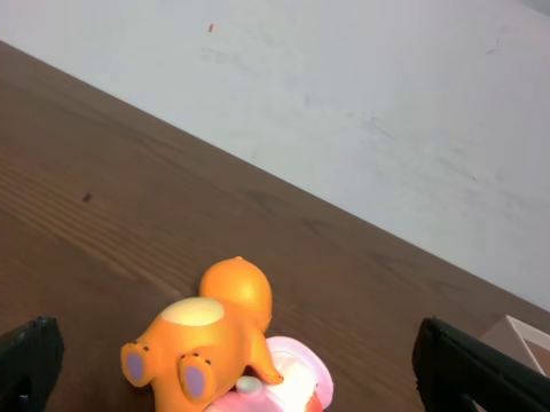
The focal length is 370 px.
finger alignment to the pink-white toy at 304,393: right: 4.6 cm; down: 13.8 cm
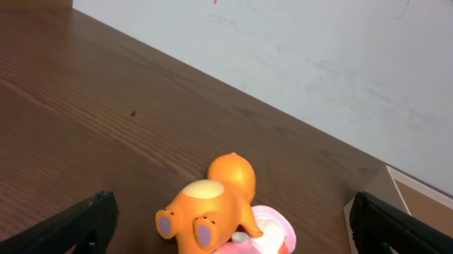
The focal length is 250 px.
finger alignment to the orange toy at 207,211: left: 1.9 cm; down: 9.4 cm
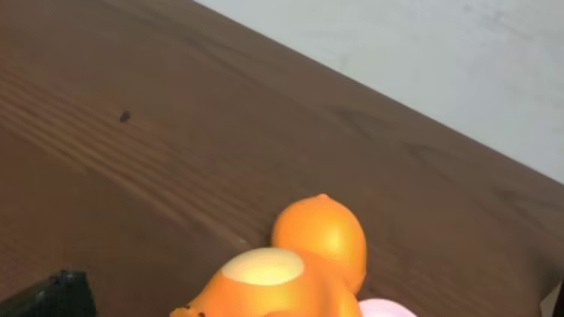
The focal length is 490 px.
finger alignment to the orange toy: left: 1.9 cm; down: 9.4 cm
